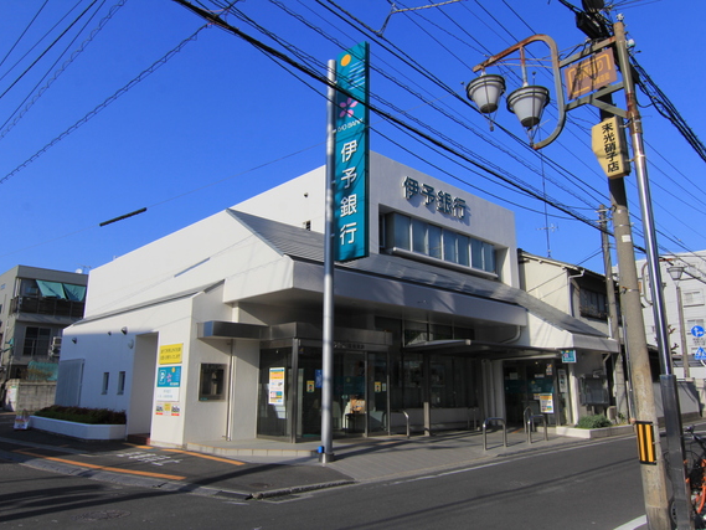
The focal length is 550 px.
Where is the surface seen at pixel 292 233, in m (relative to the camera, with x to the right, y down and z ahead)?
(-1.95, -0.99, 17.52)

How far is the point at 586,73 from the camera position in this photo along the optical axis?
26.9 ft

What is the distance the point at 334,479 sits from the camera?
10333mm

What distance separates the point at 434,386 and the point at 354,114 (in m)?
10.9

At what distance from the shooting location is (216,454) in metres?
13.1

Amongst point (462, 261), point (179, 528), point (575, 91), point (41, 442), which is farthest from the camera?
point (462, 261)

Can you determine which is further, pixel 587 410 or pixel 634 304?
pixel 587 410

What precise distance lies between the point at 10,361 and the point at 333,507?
120 ft

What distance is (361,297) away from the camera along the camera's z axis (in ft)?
49.6

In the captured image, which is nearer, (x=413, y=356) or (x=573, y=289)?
(x=413, y=356)

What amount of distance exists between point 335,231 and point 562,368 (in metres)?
12.8

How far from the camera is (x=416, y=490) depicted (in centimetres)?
931

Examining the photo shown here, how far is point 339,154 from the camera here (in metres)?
13.7

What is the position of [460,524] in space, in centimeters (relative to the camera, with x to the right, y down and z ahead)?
(137, 329, 695)

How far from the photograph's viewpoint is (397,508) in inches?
312

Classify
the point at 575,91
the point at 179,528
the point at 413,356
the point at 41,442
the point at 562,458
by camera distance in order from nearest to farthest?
the point at 179,528 → the point at 575,91 → the point at 562,458 → the point at 41,442 → the point at 413,356

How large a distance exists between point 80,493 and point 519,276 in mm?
22686

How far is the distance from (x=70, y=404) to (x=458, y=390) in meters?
14.9

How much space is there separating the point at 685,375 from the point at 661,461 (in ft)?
80.4

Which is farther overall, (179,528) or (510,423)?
(510,423)

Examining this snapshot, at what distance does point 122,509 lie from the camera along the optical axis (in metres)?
7.76

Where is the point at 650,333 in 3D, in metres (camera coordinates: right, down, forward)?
(27.83, 6.38, 51.31)

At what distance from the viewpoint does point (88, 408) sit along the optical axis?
1835 centimetres
